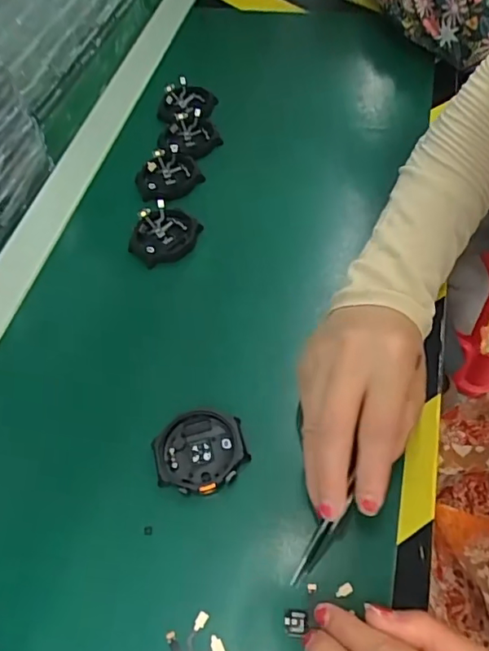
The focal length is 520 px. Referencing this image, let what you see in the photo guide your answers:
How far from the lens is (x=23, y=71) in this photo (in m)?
0.47

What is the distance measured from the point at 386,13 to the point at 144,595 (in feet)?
1.78

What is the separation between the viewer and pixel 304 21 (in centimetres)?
54.0

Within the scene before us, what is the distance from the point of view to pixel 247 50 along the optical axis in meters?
0.58

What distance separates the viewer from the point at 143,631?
0.26m

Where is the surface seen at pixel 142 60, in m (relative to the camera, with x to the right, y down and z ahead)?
(-0.115, -0.298, 0.580)

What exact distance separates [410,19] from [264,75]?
0.590 feet

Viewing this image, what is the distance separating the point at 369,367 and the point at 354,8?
0.45m

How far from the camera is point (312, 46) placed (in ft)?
1.84

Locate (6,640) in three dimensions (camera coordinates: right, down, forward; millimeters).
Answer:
(-122, 161, 263)

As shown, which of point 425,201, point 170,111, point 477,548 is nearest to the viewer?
point 425,201

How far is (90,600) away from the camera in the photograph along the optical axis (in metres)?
0.27

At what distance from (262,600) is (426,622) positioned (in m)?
0.08

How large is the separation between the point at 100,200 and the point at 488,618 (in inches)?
19.33

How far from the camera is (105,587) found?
0.904 feet

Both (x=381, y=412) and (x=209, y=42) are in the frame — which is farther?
(x=209, y=42)

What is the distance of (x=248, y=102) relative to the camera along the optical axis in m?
0.64

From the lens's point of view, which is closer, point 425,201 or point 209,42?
point 425,201

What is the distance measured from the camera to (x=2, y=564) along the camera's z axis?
28.7 cm

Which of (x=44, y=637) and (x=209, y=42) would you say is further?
(x=209, y=42)

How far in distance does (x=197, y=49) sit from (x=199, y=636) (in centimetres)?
55.7

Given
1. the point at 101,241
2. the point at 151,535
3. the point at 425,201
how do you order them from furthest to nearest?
1. the point at 101,241
2. the point at 425,201
3. the point at 151,535

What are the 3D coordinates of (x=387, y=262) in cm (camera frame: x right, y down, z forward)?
(8.7, -3.8, 31.3)
